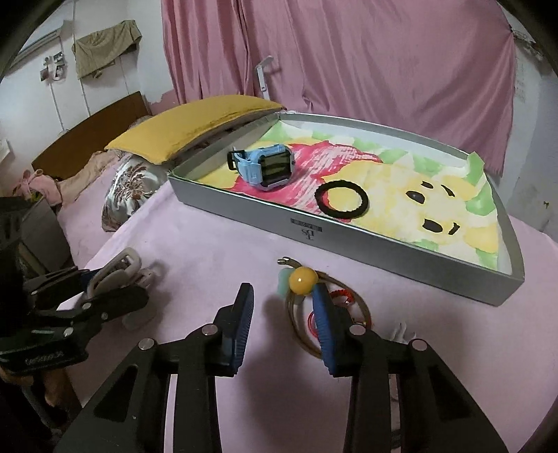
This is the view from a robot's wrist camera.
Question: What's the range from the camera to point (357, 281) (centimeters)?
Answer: 14.2 cm

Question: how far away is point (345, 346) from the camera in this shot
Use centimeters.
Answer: 7.1 cm

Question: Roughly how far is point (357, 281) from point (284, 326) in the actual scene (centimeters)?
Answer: 6.0 cm

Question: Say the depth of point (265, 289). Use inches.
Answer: 5.8 in

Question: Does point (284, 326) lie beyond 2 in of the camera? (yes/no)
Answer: Yes

